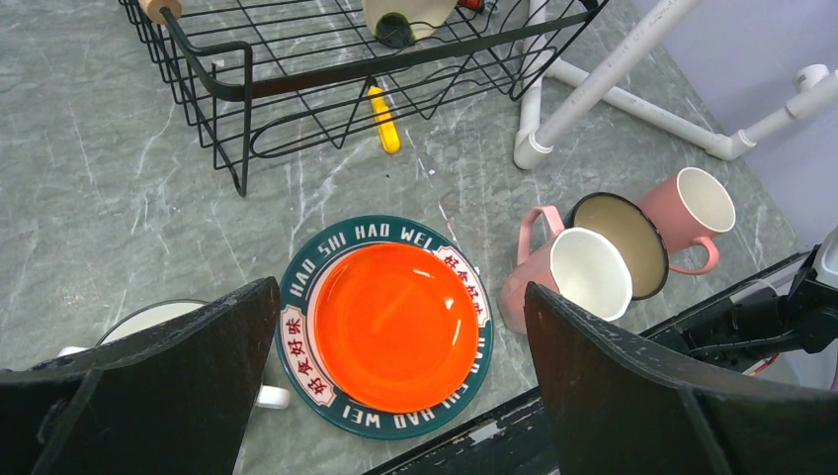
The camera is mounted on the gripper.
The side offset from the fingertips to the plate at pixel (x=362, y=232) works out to 5 cm to the left.
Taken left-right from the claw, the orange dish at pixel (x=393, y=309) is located 2 cm to the left.
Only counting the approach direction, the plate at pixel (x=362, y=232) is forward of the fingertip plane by 18 cm.
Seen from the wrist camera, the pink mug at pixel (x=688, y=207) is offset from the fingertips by 29 cm to the right.
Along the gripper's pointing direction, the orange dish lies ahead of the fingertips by 12 cm.
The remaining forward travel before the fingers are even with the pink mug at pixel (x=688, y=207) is 23 cm.
